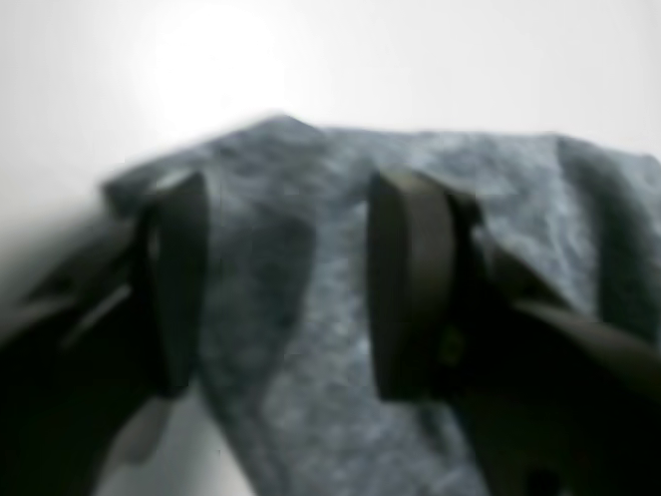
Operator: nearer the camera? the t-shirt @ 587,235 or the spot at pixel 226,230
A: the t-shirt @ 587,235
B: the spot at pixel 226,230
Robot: B
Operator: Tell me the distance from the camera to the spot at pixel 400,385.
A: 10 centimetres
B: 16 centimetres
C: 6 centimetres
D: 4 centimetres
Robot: A
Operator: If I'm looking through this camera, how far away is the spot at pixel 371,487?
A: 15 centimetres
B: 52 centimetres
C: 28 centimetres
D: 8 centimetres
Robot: A
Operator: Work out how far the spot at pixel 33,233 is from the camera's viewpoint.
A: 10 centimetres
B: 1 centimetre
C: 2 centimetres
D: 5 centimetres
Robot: A
